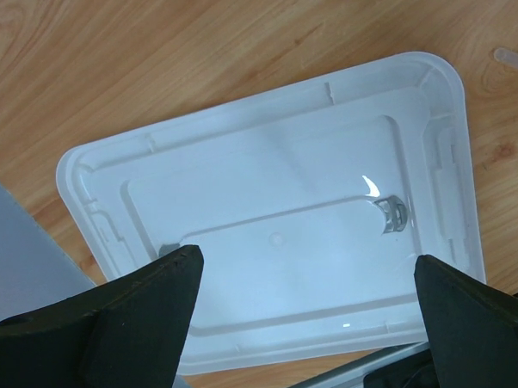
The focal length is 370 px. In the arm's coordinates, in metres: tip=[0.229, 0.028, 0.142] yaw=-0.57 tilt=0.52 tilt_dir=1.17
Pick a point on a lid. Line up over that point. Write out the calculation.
Lid: pixel (308, 178)
Where the gripper would land: (327, 173)
Offset right in the picture ≈ -0.013 m
Offset up in the picture ≈ -0.004 m
Picture right, in the arm's axes = (cos(yaw), sin(yaw)) = (cos(-0.57), sin(-0.57)) = (0.842, -0.540)
Picture up, in the arm's axes = (-sin(yaw), cos(yaw)) = (0.540, 0.842)
Move = offset right * picture right + offset up * picture up = -0.013 * (0.842, -0.540) + (-0.004) * (0.540, 0.842) = (-0.013, 0.004) m
New position = tip + move = (0.229, 0.028) + (-0.013, 0.004) = (0.216, 0.032) m
Length of the move = sqrt((-0.013)^2 + 0.004^2) = 0.014 m
Lined up before moving (within 0.02 m)? 0.014 < 0.02, so yes
